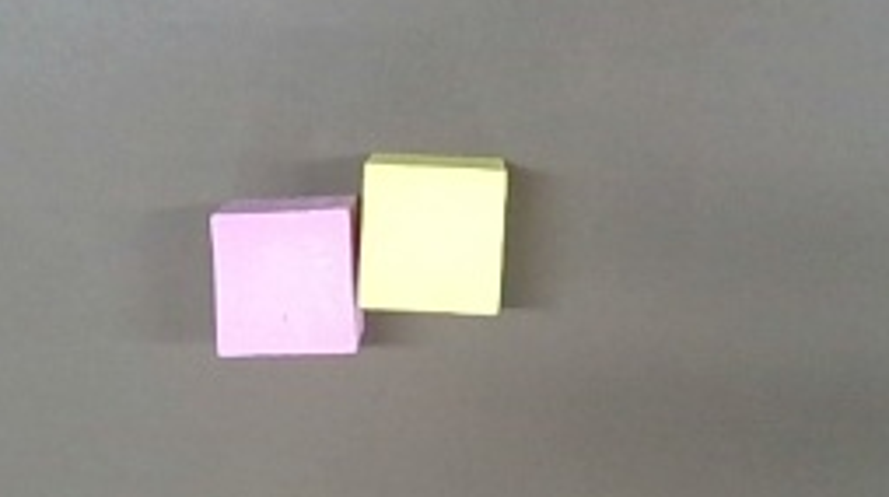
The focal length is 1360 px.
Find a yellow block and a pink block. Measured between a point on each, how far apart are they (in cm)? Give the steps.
Yellow block: pixel (432, 211), depth: about 57.3 cm
Pink block: pixel (285, 288), depth: about 57.7 cm
Difference in the image plane: about 7.0 cm
Depth difference = 57.7 - 57.3 = 0.4 cm
Total distance = sqrt(difference in the image plane^2 + depth difference^2) = sqrt(7.0^2 + 0.4^2) = 7.0 cm
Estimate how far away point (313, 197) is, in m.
0.63
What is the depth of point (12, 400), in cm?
64.0
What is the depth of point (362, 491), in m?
0.65
